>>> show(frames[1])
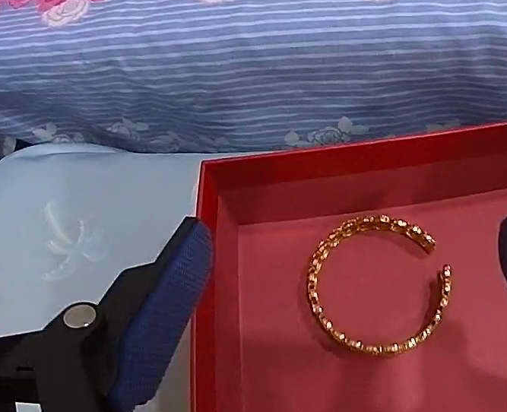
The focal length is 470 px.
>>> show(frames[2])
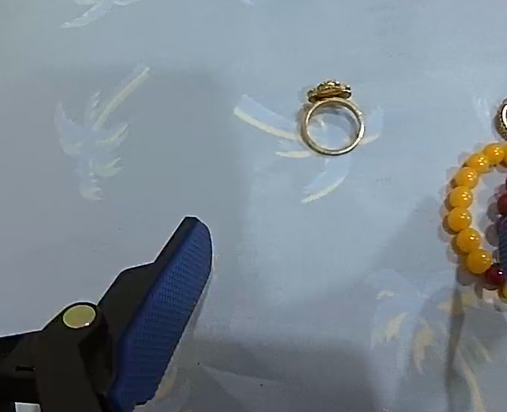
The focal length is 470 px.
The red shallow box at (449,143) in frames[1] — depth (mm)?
159 millimetres.
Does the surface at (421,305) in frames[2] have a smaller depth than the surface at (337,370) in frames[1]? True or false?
True.
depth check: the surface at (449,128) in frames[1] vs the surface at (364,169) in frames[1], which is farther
The surface at (449,128) in frames[1].
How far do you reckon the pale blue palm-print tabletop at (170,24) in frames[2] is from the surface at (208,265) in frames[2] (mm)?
107 millimetres.
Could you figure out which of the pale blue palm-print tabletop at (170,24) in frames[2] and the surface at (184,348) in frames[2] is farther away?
The pale blue palm-print tabletop at (170,24) in frames[2].
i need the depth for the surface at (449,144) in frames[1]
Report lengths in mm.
160 millimetres.
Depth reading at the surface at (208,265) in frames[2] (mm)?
130 millimetres.
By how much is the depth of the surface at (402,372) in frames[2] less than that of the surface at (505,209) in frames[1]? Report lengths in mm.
60 millimetres.
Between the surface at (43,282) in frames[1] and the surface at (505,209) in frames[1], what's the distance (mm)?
219 millimetres.
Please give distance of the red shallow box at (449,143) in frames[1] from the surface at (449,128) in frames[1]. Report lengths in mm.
92 millimetres.
